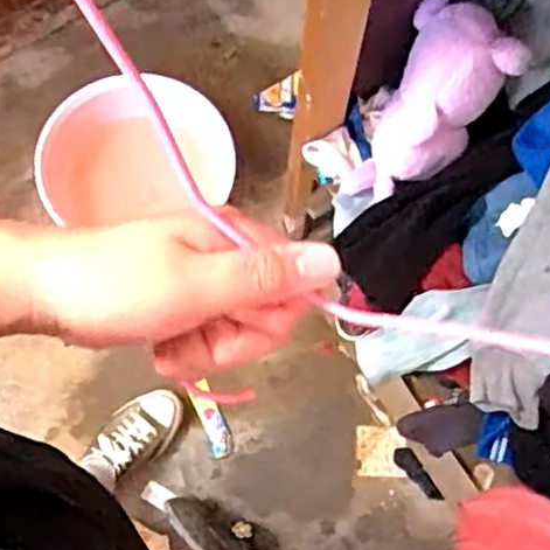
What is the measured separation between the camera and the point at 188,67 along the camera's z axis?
69.19 inches

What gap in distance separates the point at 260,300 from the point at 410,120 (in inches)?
27.60

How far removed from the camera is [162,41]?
5.698 ft

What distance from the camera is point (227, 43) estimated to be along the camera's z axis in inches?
68.47

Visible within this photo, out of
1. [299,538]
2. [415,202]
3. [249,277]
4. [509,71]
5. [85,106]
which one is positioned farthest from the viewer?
[85,106]

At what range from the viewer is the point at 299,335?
1.477m

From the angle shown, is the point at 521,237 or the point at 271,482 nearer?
the point at 521,237

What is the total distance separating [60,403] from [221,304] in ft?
3.978

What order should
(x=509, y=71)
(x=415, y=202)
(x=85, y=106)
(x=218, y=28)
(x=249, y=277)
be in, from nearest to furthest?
(x=249, y=277) → (x=509, y=71) → (x=415, y=202) → (x=85, y=106) → (x=218, y=28)

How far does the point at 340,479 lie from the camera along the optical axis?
1411 mm

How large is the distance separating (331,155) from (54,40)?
35.59 inches

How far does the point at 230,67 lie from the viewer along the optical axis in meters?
1.754

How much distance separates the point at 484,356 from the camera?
0.938 metres

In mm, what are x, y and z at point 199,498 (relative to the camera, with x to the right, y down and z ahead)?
(-136, 399, 1371)

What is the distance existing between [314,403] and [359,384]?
9.2 centimetres

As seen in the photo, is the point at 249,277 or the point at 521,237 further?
the point at 521,237

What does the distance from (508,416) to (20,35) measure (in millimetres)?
1282

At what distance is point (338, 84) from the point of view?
0.987m

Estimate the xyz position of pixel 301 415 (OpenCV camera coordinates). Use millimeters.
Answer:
(51, 265, 1457)

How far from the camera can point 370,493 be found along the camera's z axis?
54.97 inches

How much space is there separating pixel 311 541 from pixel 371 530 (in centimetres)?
11.0

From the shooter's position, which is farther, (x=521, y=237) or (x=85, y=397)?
(x=85, y=397)

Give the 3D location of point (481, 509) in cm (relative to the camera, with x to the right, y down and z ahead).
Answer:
(13.0, 14.7, 48.3)
